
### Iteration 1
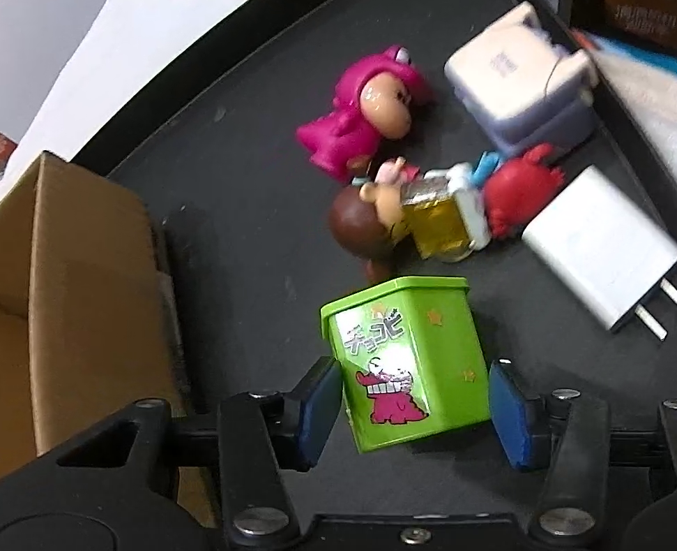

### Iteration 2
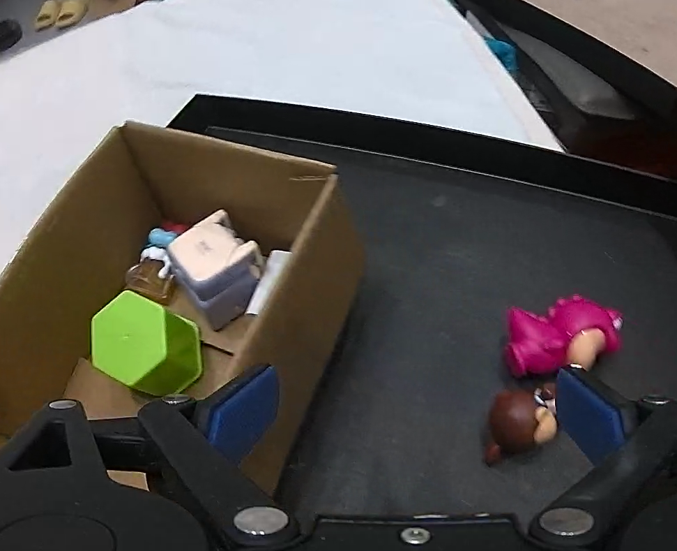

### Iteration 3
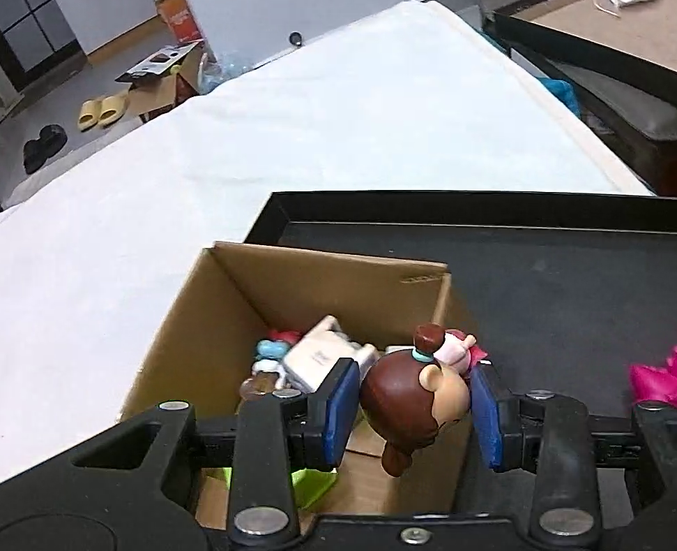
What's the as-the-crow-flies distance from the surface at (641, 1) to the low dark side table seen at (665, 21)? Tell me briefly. My estimate is 0.08 meters.
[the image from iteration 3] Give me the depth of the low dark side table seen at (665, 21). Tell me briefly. 0.52 meters from the camera.
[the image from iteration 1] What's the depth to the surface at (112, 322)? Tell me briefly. Close to 0.22 meters.
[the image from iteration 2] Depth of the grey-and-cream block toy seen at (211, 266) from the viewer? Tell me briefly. It's 0.28 meters away.
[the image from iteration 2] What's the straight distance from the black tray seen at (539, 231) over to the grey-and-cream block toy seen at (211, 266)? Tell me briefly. Around 0.21 meters, point to point.
